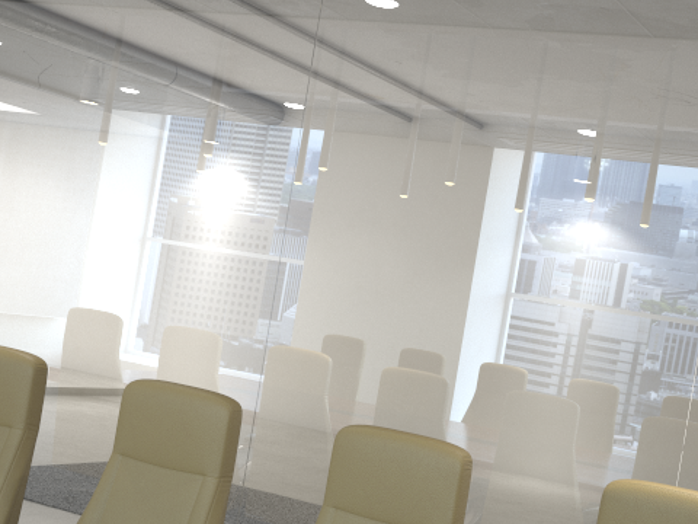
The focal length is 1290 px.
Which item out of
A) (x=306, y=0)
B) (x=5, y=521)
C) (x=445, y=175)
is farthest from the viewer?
(x=306, y=0)

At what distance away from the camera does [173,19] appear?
6468mm

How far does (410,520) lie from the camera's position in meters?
3.66

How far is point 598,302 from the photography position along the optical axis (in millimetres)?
5296

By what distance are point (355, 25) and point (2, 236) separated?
226 centimetres

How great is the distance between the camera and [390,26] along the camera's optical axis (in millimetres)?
5886

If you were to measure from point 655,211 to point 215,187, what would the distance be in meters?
2.15

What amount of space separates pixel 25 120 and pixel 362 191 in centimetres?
206

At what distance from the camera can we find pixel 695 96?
519cm

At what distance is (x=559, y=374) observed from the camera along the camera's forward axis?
5.34 metres

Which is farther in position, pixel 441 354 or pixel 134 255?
pixel 134 255

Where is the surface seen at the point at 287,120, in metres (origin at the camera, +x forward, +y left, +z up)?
(6.10, 0.29, 0.66)

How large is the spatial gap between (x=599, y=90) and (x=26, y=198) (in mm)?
3092

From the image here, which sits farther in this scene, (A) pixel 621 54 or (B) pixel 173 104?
(B) pixel 173 104

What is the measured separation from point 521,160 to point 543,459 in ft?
4.17

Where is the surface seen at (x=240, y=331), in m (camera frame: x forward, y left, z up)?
(6.10, 0.51, -0.33)

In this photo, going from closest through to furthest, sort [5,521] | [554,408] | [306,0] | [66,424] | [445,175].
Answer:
1. [5,521]
2. [554,408]
3. [445,175]
4. [306,0]
5. [66,424]

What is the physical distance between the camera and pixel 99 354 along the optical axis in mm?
6483

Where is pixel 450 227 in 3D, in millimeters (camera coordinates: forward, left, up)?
(5649, -444, 149)

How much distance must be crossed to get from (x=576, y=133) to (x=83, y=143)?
8.60 ft

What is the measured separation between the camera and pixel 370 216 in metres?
5.84

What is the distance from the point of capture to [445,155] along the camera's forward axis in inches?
224
